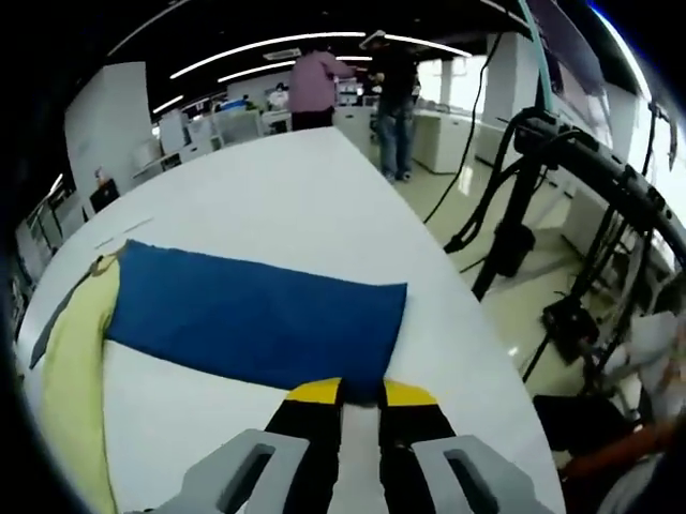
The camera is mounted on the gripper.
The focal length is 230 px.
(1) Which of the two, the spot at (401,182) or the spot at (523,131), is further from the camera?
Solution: The spot at (401,182)
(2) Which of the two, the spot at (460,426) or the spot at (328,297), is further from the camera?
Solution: The spot at (328,297)
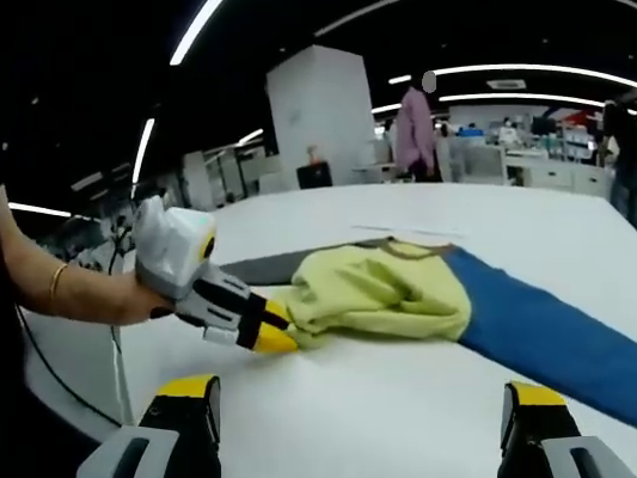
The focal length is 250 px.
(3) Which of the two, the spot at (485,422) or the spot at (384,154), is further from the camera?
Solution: The spot at (384,154)
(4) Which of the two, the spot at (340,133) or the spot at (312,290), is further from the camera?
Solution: The spot at (340,133)
